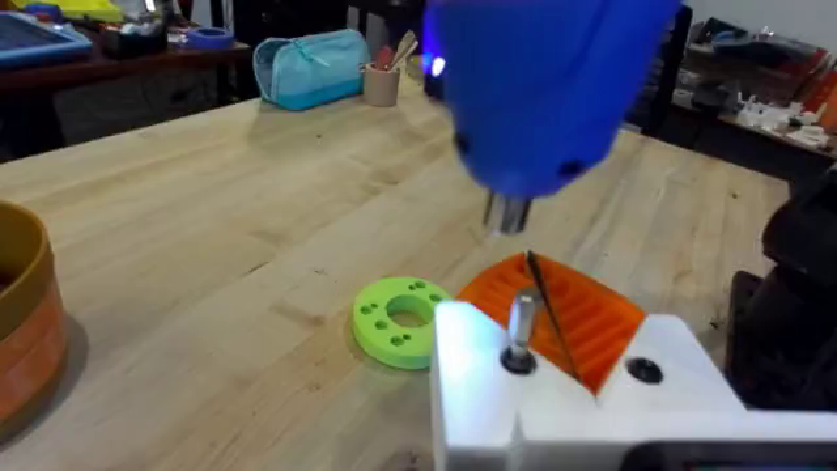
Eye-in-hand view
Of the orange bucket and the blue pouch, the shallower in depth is the orange bucket.
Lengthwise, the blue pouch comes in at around 185 millimeters.
